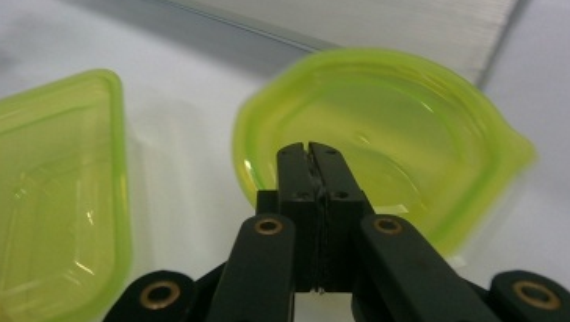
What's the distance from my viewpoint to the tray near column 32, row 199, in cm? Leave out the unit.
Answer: 21.3
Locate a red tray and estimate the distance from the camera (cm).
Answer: Not in view
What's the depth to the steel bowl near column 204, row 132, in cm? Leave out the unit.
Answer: No steel bowl in this image
